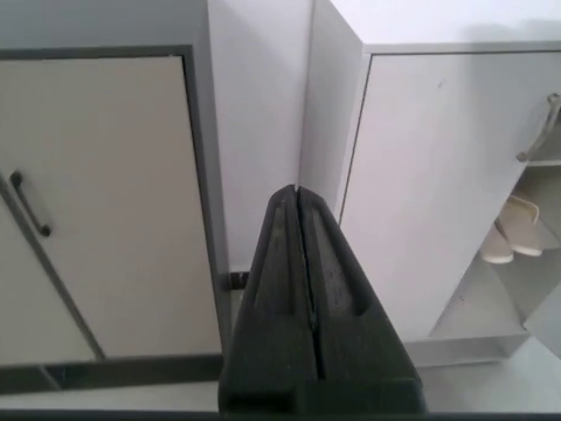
In camera coordinates, the handle at column 545, row 128 has a depth of 0.49 m.
The segment joining the white cabinet at column 442, row 176 and pixel column 213, row 256 has a length of 0.34 m.
Pixel column 224, row 22 is at a depth of 0.64 m.
Relative to the camera, the white cabinet at column 442, row 176 sits at a depth of 0.53 m.
Looking through the camera, pixel column 468, row 357 is about 0.97 m away.
From where the picture was taken, pixel column 213, row 256 is about 0.58 m away.
In the real scene, the handle at column 545, row 128 and pixel column 389, row 266 are separated by 0.30 m, point to point.
The picture puts pixel column 389, row 266 at a depth of 0.66 m.
